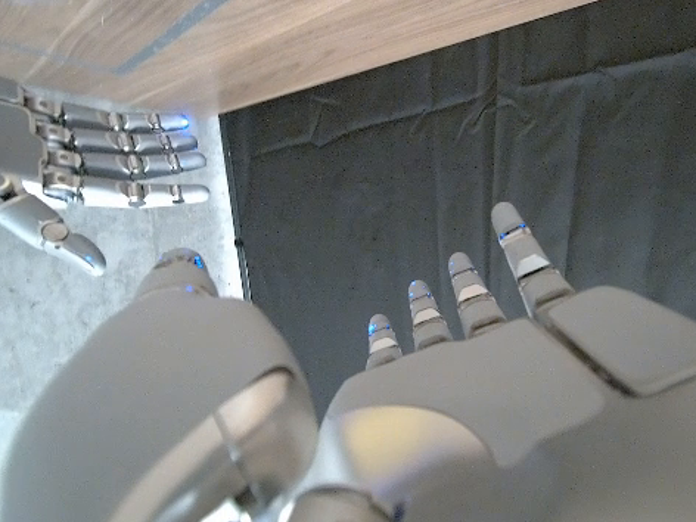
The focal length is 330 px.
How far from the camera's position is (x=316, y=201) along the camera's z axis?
752 mm

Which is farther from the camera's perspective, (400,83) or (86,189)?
(400,83)

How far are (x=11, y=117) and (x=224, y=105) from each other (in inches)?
23.86

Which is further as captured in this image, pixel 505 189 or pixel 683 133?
pixel 505 189

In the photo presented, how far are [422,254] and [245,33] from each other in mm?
396

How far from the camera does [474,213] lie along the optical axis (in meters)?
0.488

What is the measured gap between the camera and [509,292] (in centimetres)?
46.1

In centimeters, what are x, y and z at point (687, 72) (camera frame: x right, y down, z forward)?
(35.7, -18.2, 30.6)

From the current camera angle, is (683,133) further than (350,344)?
No

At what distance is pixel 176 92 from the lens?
0.752 meters

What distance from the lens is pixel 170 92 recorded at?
0.753 meters

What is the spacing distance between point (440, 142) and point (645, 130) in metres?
0.262

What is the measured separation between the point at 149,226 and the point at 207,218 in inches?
5.55

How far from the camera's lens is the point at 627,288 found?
14.07 inches

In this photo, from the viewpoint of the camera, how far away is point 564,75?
38.5 centimetres

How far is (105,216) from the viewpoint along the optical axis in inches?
33.24

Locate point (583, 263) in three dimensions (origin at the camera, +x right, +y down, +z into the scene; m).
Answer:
(0.305, 0.003, 0.389)

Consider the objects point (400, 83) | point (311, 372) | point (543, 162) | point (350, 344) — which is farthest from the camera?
point (311, 372)

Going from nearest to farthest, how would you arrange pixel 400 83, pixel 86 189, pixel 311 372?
pixel 86 189 → pixel 400 83 → pixel 311 372

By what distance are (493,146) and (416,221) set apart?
0.167 meters

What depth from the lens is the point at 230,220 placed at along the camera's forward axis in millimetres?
1045

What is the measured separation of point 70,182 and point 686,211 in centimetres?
58.3

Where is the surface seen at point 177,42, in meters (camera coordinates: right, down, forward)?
(-0.241, -0.291, 0.517)
